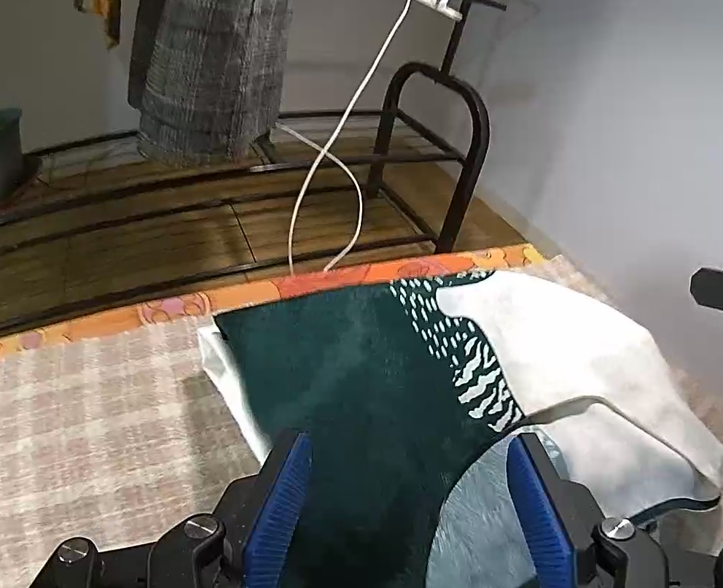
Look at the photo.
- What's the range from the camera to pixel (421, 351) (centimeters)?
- 23 centimeters
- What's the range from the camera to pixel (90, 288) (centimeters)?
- 70 centimeters
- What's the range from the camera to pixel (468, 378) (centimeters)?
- 22 centimeters
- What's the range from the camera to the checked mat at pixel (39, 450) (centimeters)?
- 19 centimeters
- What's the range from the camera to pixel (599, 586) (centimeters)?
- 6 centimeters
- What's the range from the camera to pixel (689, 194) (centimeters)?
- 68 centimeters
